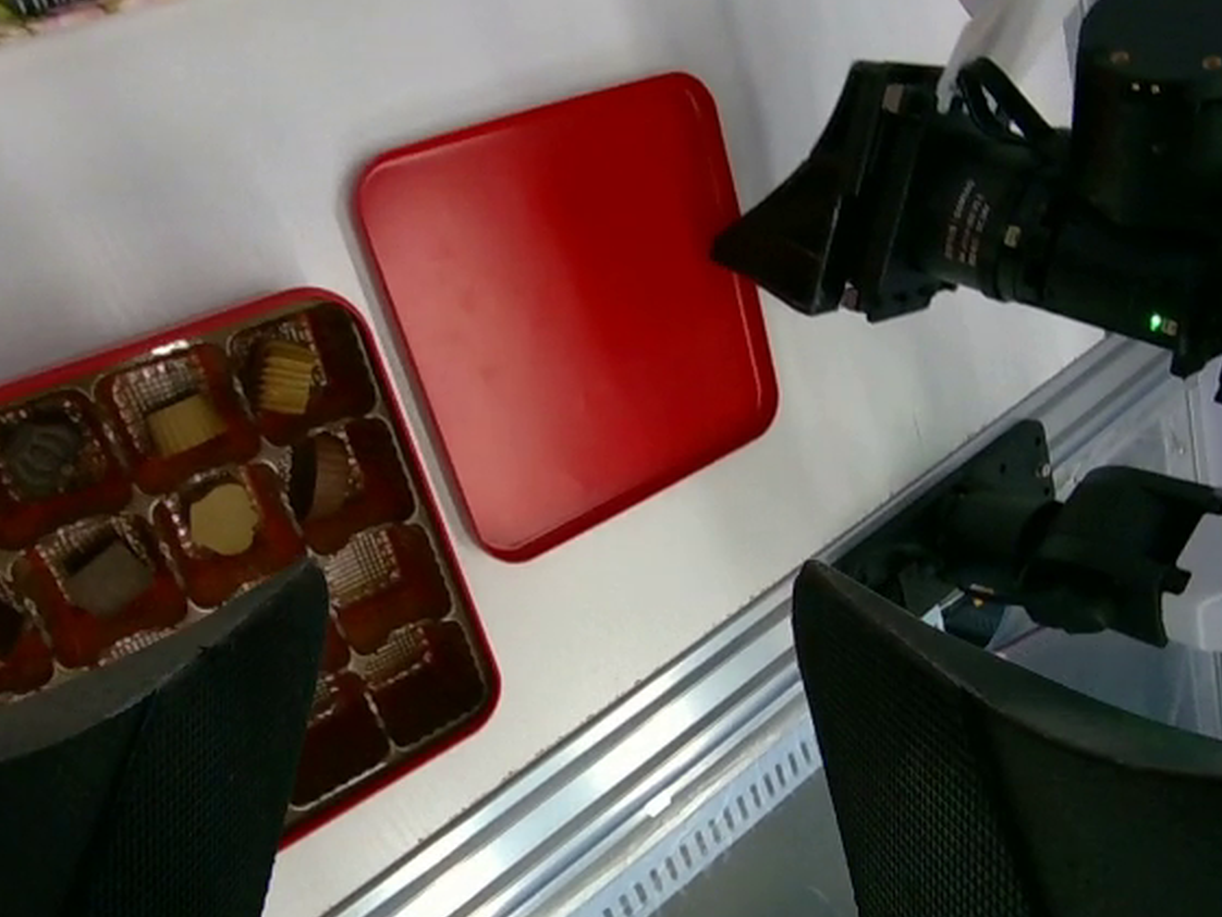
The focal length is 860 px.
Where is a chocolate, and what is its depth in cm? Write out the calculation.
Pixel: (107, 578)
Edges: (81, 607), (133, 555)
Apparent size = √((133 - 81)² + (607 - 555)²) = 74 px
Physical size ≈ 2.3 cm
Distance from the camera = focal length · physical size / apparent size = 860 · 2.3 / 74 = 26.7 cm
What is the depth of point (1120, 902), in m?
0.063
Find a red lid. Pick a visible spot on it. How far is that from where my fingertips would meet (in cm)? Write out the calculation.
Where the fingertips would meet: pixel (557, 580), depth ≈ 14.9 cm
Red lid: pixel (591, 360), depth ≈ 40.6 cm
Forward = object depth - fingertip depth = 40.6 - 14.9 = 25.7 cm
Right of the fingertips ≈ 1.0 cm
Down from the fingertips ≈ -7.3 cm
Straight-line distance = √(forward² + right² + down²) = √(25.7² + 1.0² + (-7.3)²) = 26.7 cm
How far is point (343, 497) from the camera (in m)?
0.313
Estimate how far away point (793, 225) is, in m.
0.367
